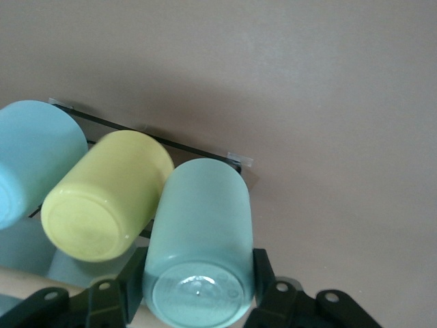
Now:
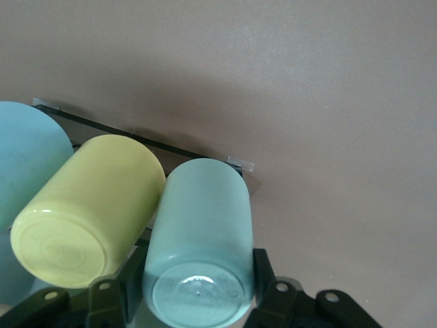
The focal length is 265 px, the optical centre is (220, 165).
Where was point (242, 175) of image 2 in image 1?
[241, 171]
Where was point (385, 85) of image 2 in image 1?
[373, 85]
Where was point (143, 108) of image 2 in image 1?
[150, 107]
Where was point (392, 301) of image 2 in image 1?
[385, 290]
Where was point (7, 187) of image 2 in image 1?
[34, 174]
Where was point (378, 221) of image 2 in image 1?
[370, 213]
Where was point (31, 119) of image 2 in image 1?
[52, 116]
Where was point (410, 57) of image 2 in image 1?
[396, 60]
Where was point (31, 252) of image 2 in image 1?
[57, 228]
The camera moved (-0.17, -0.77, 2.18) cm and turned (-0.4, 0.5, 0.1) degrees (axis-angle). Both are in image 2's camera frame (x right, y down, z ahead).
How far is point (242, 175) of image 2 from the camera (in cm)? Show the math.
Same point in image 1: (241, 171)
Lens distortion: small
With the camera's turn undone = (241, 171) rotated by (0.4, -0.5, -0.1) degrees = (239, 169)
Disparity in y = 169 - 175 = -6 px, too small to triangulate
Estimated depth ≈ 28.7 cm
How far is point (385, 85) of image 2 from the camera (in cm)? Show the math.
Same point in image 1: (373, 85)
Lens distortion: small
With the camera's turn undone = (373, 85) rotated by (0.4, -0.5, -0.1) degrees = (370, 83)
Disparity in x = 370 - 385 = -15 px
Pixels from centre = 370 - 220 = 150 px
Depth = (focal length * move right - pixels from centre * move ahead) / disparity = (265 * (-0.17) - 150 * 2.18) / (-15) = (-45.05 - 327) / (-15) = -372.05 / (-15) = 24.8 cm
